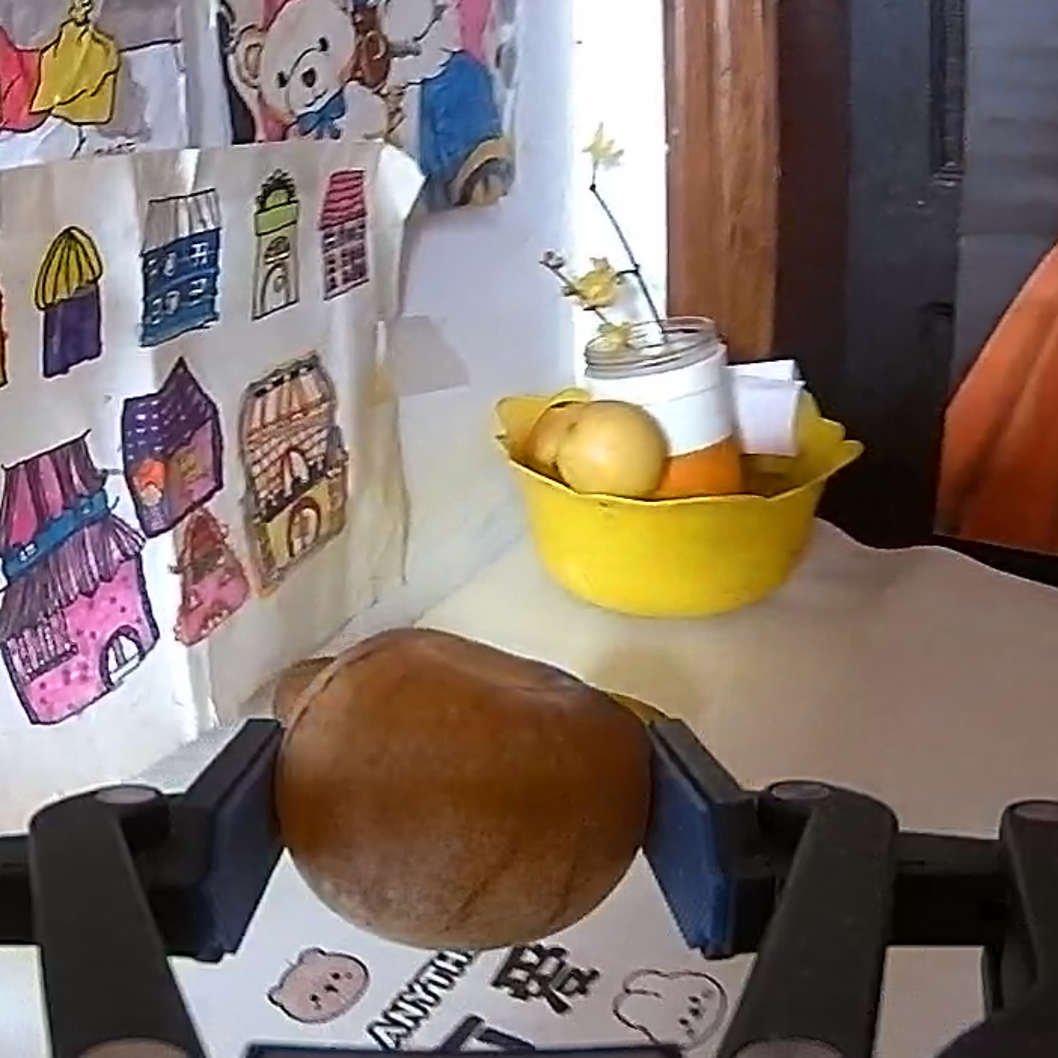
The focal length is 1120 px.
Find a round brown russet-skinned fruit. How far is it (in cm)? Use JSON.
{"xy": [463, 799], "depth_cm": 12.4}
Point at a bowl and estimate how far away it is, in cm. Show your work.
Position in the image: (680, 555)
Opposite edges: (525, 503), (817, 506)
Apparent size = sqrt((817 - 525)^2 + (506 - 503)^2) = 292 px
Actual size: about 16.7 cm
Distance = focal length * actual size / apparent size = 1120 * 16.7 / 292 = 64.1 cm
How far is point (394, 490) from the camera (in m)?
0.627
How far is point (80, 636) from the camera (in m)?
0.443
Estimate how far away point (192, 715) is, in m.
0.494
